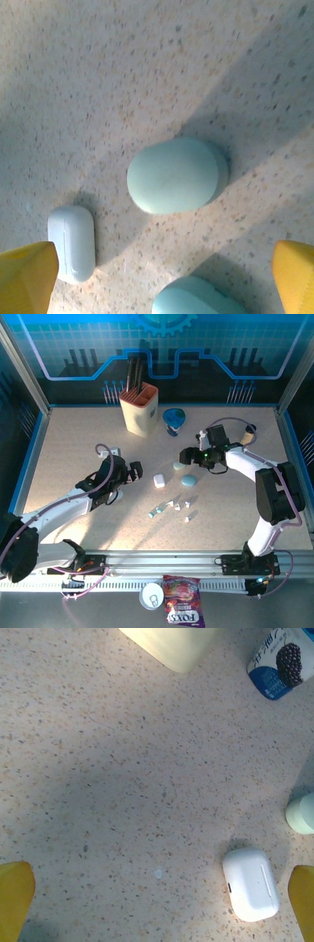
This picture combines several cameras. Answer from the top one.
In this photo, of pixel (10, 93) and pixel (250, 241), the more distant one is pixel (10, 93).
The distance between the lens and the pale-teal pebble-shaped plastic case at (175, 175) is 0.138 m.
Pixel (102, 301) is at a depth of 0.203 m.
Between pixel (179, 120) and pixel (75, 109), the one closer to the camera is pixel (179, 120).
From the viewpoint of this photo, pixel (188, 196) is 0.134 m away.
